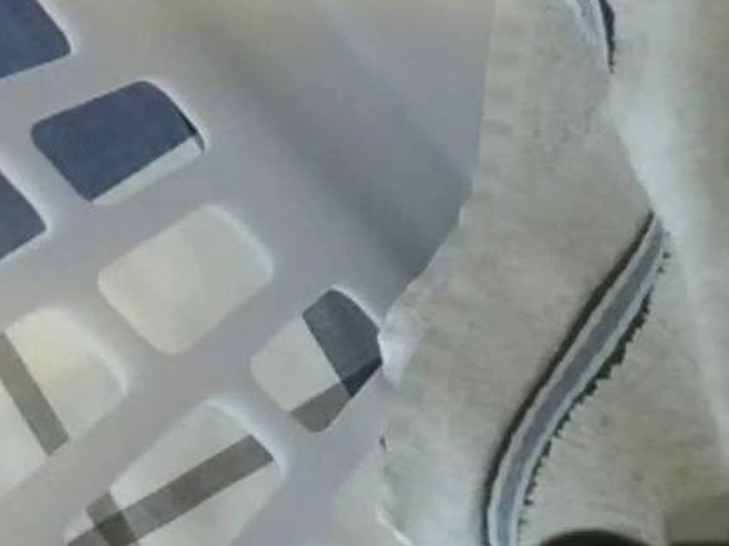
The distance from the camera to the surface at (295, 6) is 31.4 cm.
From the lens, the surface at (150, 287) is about 31.8 cm away.
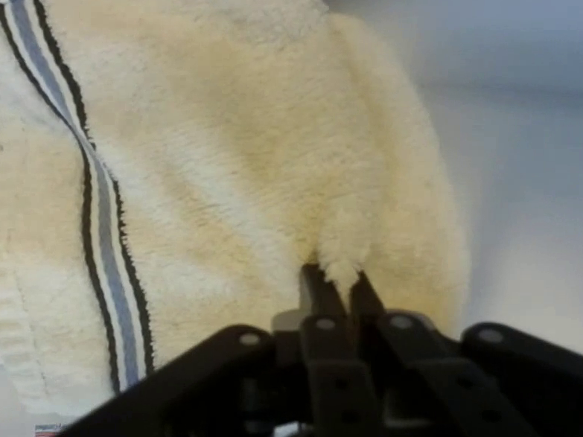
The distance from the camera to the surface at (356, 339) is 13.3 cm.
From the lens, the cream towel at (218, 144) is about 17.0 cm away.
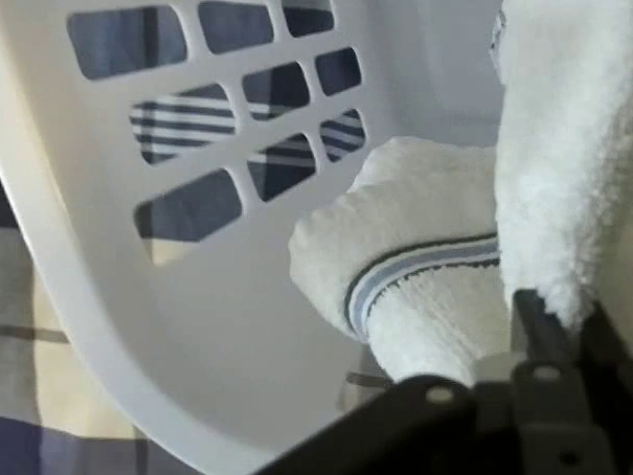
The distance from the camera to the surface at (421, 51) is 44.0 cm.
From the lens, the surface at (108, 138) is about 25.5 cm away.
